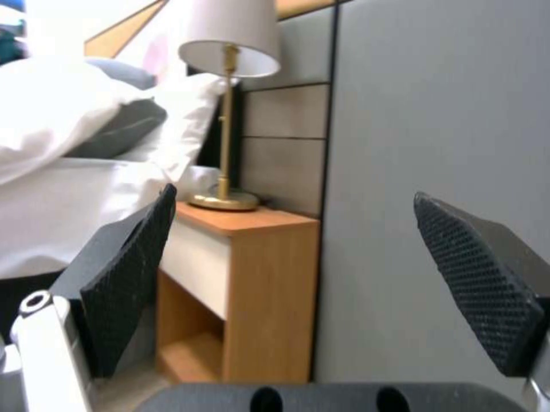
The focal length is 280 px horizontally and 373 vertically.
nearer to lens (the spot at x=310, y=288 / the spot at x=268, y=365): the spot at x=268, y=365
viewer distance to the spot at x=306, y=206: 922 millimeters
the spot at x=51, y=256 z-depth: 664 millimeters
